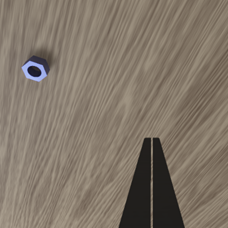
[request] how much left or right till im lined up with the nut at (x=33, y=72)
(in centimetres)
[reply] 9.1 centimetres left
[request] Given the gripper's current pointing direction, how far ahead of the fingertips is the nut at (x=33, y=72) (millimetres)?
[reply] About 81 millimetres
